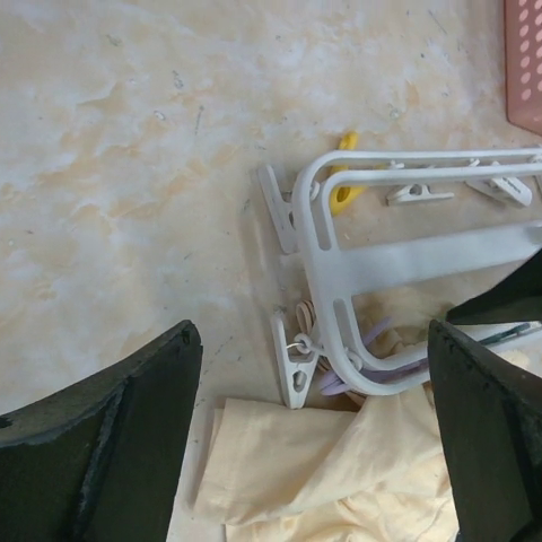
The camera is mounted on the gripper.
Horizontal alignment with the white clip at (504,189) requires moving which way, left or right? For the white clip at (504,189), it's right.
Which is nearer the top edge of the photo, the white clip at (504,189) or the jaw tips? The white clip at (504,189) is nearer the top of the photo than the jaw tips.
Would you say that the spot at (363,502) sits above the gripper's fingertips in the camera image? No.
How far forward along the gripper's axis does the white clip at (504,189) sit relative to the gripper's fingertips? Looks like 202 mm.
